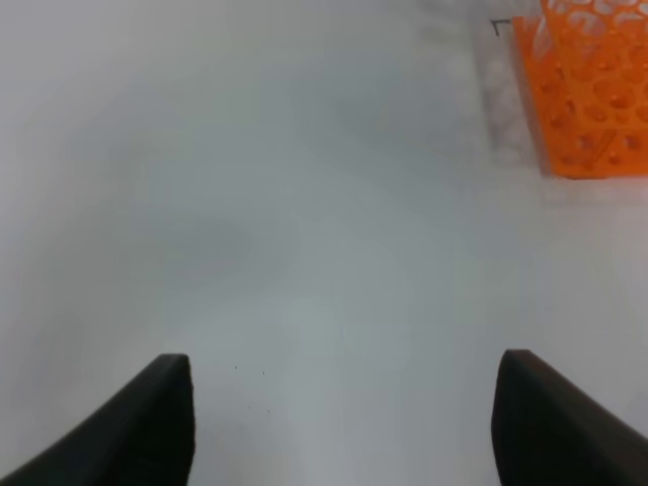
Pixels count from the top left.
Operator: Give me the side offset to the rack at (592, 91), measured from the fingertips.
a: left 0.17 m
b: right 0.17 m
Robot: b
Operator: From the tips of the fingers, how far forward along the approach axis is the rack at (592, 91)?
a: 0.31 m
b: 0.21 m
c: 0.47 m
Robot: a
